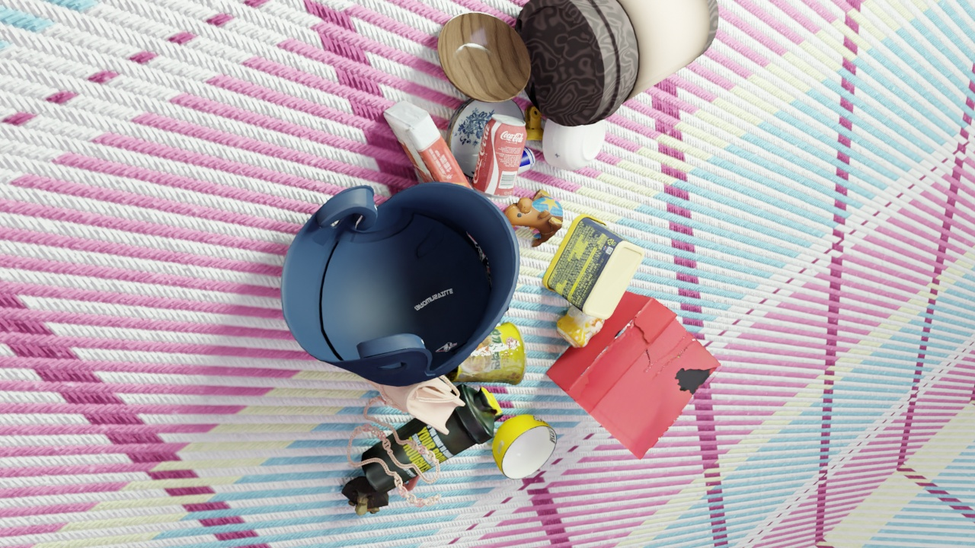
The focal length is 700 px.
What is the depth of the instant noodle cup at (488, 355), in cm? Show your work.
Opposite edges: (452, 381), (512, 323)
Real size ≈ 12.8 cm
Size in the image = √((512 − 452)² + (381 − 323)²) = 83 px
Distance from the camera = focal length × real size / size in the image = 700 × 12.8 / 83 = 108.0 cm
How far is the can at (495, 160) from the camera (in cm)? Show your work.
Opposite edges: (508, 116), (491, 195)
Real size ≈ 10.2 cm
Size in the image = √((508 − 491)² + (195 − 116)²) = 81 px
Distance from the camera = focal length × real size / size in the image = 700 × 10.2 / 81 = 88.1 cm
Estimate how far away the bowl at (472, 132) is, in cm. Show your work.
Opposite edges: (455, 157), (513, 100)
Real size ≈ 10.6 cm
Size in the image = √((513 − 455)² + (157 − 100)²) = 81 px
Distance from the camera = focal length × real size / size in the image = 700 × 10.6 / 81 = 91.6 cm
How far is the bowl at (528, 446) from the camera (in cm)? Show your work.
Opposite edges: (524, 414), (524, 478)
Real size ≈ 11.3 cm
Size in the image = 478 − 414 = 64 px
Distance from the camera = focal length × real size / size in the image = 700 × 11.3 / 64 = 123.6 cm
